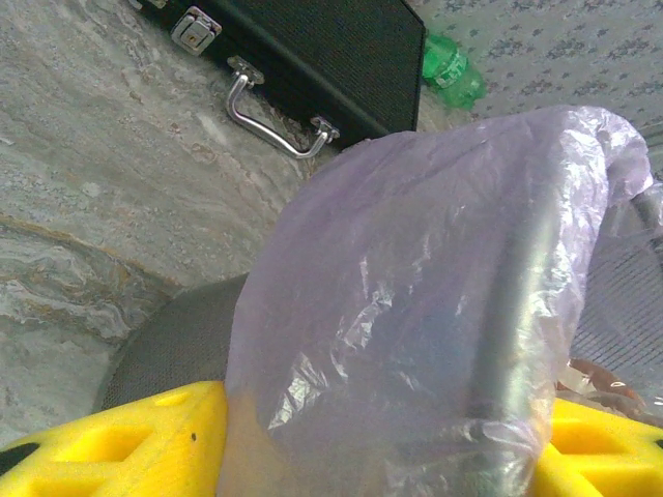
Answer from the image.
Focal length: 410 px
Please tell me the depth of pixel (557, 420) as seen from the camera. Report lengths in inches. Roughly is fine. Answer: 3 inches.
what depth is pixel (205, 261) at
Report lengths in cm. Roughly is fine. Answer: 33 centimetres.
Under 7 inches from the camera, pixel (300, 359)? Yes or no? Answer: Yes.
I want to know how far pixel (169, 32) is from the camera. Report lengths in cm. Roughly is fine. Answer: 33 centimetres.
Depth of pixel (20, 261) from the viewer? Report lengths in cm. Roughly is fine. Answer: 25 centimetres.
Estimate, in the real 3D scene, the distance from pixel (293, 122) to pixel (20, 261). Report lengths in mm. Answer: 266 millimetres.
